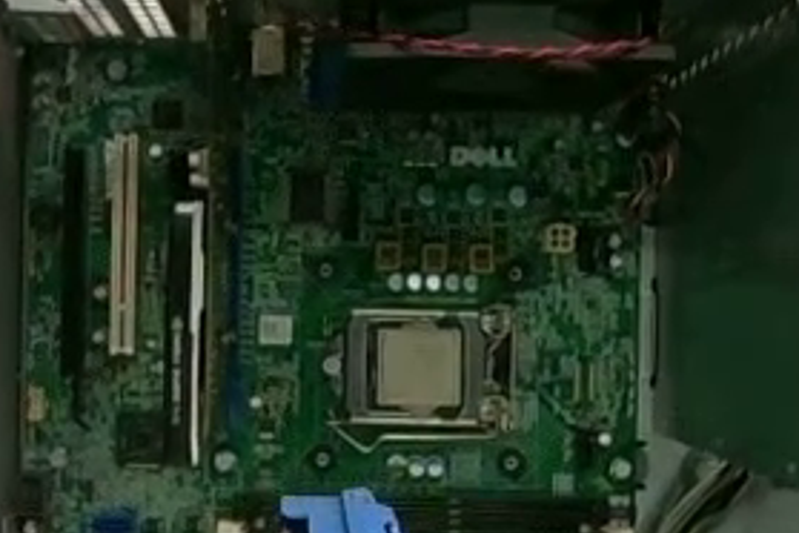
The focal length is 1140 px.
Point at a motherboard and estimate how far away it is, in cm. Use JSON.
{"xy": [310, 279], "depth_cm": 44.8}
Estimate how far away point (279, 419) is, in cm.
44.7
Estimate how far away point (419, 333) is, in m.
0.442
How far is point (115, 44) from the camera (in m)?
0.446
